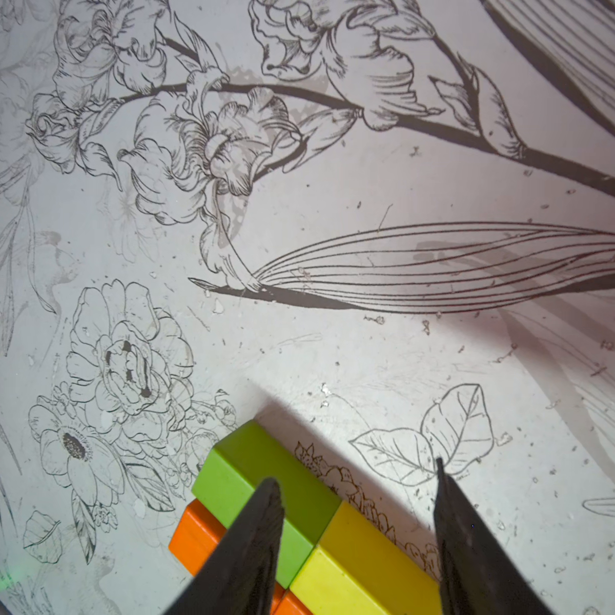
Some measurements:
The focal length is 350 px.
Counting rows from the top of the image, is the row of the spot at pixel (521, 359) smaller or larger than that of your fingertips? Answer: smaller
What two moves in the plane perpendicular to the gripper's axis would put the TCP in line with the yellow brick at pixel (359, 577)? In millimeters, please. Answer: right by 1, down by 69
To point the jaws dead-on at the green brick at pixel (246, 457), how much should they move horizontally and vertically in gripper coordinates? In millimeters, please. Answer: left by 52, down by 46
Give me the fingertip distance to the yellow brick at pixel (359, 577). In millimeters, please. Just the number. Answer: 71
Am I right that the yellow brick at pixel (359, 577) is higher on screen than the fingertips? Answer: no
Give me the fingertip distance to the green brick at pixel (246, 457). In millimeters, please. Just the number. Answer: 86
